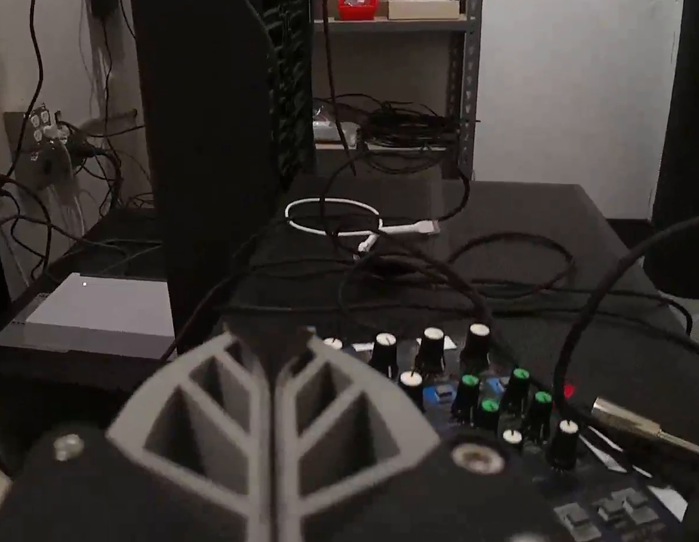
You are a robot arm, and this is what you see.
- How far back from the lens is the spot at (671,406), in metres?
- 0.344 m
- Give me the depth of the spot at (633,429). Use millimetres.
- 317 mm
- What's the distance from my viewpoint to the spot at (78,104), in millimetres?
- 1624 mm
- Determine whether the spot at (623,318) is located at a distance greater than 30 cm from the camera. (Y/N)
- Y
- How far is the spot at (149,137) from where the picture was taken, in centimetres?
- 58.5 cm
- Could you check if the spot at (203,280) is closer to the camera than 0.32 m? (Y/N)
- N
